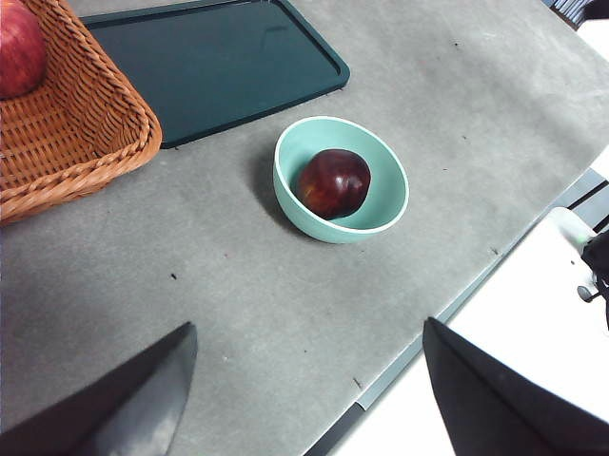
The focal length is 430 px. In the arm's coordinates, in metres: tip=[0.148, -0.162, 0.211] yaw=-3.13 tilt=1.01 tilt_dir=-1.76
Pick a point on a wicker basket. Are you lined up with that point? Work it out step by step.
Wicker basket: pixel (81, 130)
Where the gripper would land if lowered straight down: (220, 448)
Error right in the image ≈ -0.138 m
Error up in the image ≈ 0.216 m
Image right, in the arm's axes = (cos(yaw), sin(yaw)) = (cos(-3.13), sin(-3.13)) = (-1.000, -0.012)
Image up, in the arm's axes = (-sin(yaw), cos(yaw)) = (0.012, -1.000)
Move = error right × image right + error up × image up = -0.138 × (-1.000, -0.012) + 0.216 × (0.012, -1.000) = (0.141, -0.214) m
Target = tip + move = (0.148, -0.162) + (0.141, -0.214) = (0.289, -0.376) m
Distance to move = √(0.141² + (-0.214)²) = 0.256 m
Lined up (within 0.02 m)? 0.256 ≥ 0.02, so no
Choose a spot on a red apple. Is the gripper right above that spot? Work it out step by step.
Red apple: pixel (335, 180)
Where the gripper would land if lowered straight down: (220, 448)
Error right in the image ≈ 0.062 m
Error up in the image ≈ 0.188 m
Image right, in the arm's axes = (cos(yaw), sin(yaw)) = (cos(-3.13), sin(-3.13)) = (-1.000, -0.012)
Image up, in the arm's axes = (-sin(yaw), cos(yaw)) = (0.012, -1.000)
Move = error right × image right + error up × image up = 0.062 × (-1.000, -0.012) + 0.188 × (0.012, -1.000) = (-0.060, -0.189) m
Target = tip + move = (0.148, -0.162) + (-0.060, -0.189) = (0.088, -0.351) m
Distance to move = √((-0.060)² + (-0.189)²) = 0.198 m
Lined up (within 0.02 m)? 0.198 ≥ 0.02, so no
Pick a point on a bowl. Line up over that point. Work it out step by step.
Bowl: pixel (311, 135)
Where the gripper would land if lowered straight down: (220, 448)
Error right in the image ≈ 0.047 m
Error up in the image ≈ 0.251 m
Image right, in the arm's axes = (cos(yaw), sin(yaw)) = (cos(-3.13), sin(-3.13)) = (-1.000, -0.012)
Image up, in the arm's axes = (-sin(yaw), cos(yaw)) = (0.012, -1.000)
Move = error right × image right + error up × image up = 0.047 × (-1.000, -0.012) + 0.251 × (0.012, -1.000) = (-0.044, -0.252) m
Target = tip + move = (0.148, -0.162) + (-0.044, -0.252) = (0.104, -0.414) m
Distance to move = √((-0.044)² + (-0.252)²) = 0.256 m
Lined up before the move (within 0.02 m)? 0.256 ≥ 0.02, so no
